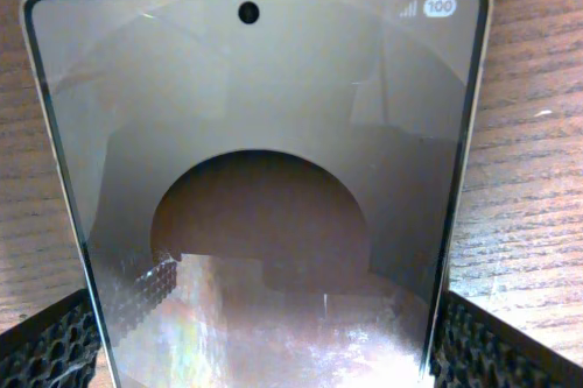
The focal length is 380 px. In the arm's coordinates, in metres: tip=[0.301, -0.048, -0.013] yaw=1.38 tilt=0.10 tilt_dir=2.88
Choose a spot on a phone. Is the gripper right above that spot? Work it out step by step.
Phone: pixel (258, 98)
Spot straight below the gripper: (263, 312)
Error right in the picture ~ -0.001 m
Error up in the picture ~ 0.055 m
Picture right, in the arm's axes = (cos(yaw), sin(yaw)) = (cos(1.38), sin(1.38)) = (0.190, 0.982)
Picture up, in the arm's axes = (-sin(yaw), cos(yaw)) = (-0.982, 0.190)
Move = error right * picture right + error up * picture up = -0.001 * (0.190, 0.982) + 0.055 * (-0.982, 0.190) = (-0.054, 0.009) m
New position = tip + move = (0.301, -0.048) + (-0.054, 0.009) = (0.247, -0.039) m
Distance to move = sqrt((-0.054)**2 + 0.009**2) = 0.055 m
Lined up (within 0.02 m)? 0.055 >= 0.02, so no
